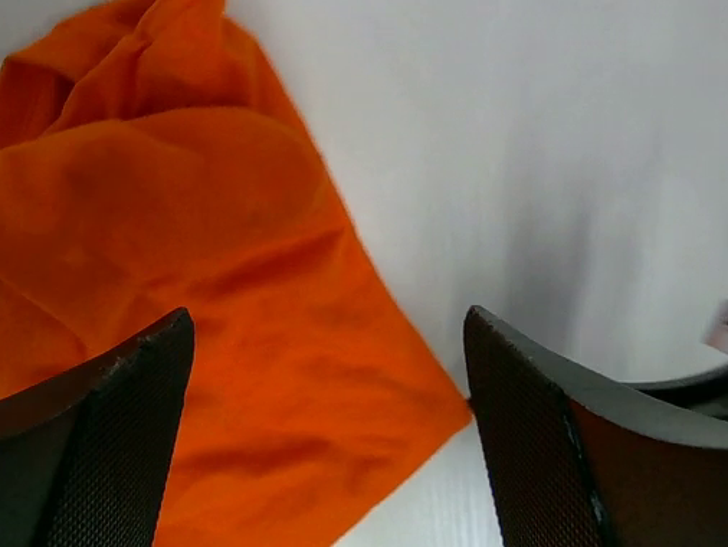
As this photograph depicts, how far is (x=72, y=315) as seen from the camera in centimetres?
17.3

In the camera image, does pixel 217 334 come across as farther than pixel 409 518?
No

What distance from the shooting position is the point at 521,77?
28.9 centimetres

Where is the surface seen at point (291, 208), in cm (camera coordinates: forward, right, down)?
(20.2, -2.6, -2.4)

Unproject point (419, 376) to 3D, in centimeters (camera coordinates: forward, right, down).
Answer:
(27.2, 2.6, 4.9)

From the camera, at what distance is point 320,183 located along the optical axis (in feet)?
0.685

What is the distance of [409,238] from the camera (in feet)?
0.913

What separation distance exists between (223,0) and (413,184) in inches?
4.75

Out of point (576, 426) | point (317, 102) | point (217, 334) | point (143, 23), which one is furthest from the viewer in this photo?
point (317, 102)

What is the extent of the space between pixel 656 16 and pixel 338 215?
23.4cm

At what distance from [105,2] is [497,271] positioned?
0.223m

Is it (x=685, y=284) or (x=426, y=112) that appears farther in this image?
(x=685, y=284)

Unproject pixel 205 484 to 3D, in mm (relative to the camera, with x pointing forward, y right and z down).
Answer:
(230, -65, 86)

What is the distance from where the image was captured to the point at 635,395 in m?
0.094

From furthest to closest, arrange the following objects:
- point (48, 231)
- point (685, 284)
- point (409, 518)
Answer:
point (685, 284), point (409, 518), point (48, 231)

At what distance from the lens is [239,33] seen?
0.209 m

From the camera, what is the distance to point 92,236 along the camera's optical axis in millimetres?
175

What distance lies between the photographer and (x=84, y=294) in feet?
0.574

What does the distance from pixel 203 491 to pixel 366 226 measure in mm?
135

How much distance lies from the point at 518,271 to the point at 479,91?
0.326 ft

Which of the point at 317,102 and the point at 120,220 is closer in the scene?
the point at 120,220

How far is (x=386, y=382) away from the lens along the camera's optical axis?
0.859 feet

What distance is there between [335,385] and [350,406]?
14mm
